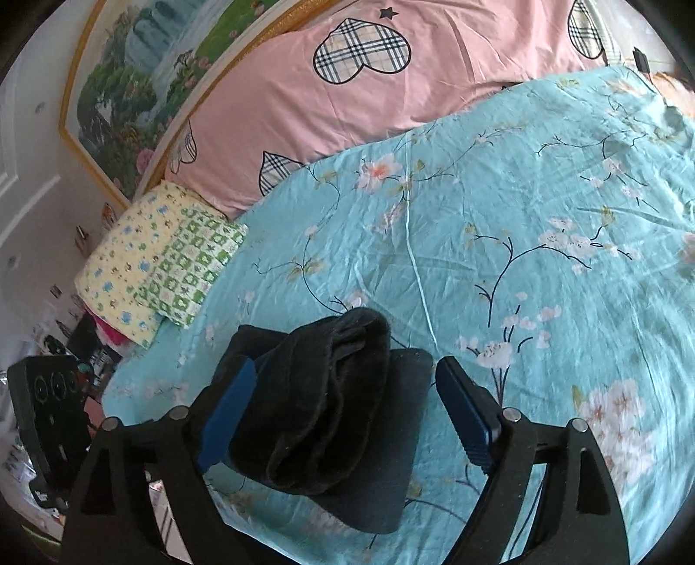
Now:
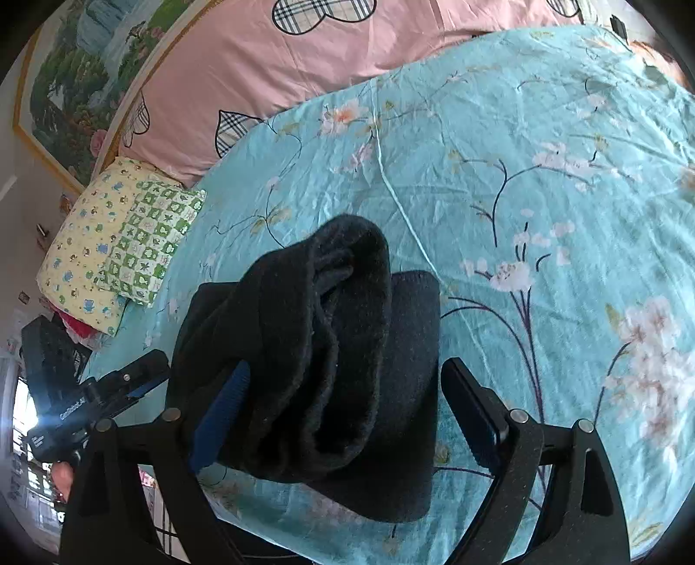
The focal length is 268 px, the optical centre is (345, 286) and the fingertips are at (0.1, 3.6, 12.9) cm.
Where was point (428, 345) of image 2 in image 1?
[413, 408]
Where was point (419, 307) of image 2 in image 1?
[410, 379]
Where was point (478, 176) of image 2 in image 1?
[487, 254]
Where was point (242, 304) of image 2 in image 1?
[278, 365]
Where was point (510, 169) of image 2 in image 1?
[516, 248]
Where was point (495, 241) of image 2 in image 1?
[488, 321]
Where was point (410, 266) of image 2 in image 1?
[417, 336]
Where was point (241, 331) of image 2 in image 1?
[275, 382]
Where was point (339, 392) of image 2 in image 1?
[341, 434]
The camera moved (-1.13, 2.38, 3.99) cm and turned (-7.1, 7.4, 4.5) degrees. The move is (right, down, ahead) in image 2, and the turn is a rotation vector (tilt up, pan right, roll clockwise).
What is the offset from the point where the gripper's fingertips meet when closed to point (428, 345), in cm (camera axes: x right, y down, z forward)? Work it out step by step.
Same point in image 1: (413, 408)
Lens distortion: too large to triangulate
Depth: about 11.3 cm
Right of the camera: about 3.7 cm
Down from the camera: about 2.6 cm
From the fingertips = (right, down, depth) - fingertips = (3.7, 2.6, 11.3) - (0.1, 3.6, 12.9) = (3.6, -1.0, -1.6) cm
If I closed now, would that point be between the fingertips? maybe
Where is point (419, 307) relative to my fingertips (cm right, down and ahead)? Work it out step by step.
Same point in image 1: (410, 379)
Lens distortion: too large to triangulate
Depth: about 12.0 cm
Right of the camera = (x - centre x) * depth / focal length = (419 - 345) * 12.0 / 268 = 3.3 cm
Down from the camera = (y - centre y) * depth / focal length = (307 - 286) * 12.0 / 268 = 0.9 cm
From the fingertips = (right, down, depth) - fingertips = (3.3, 0.9, 12.0) - (0.1, 3.6, 12.9) = (3.2, -2.7, -0.9) cm
If I closed now, would that point be between the fingertips? no
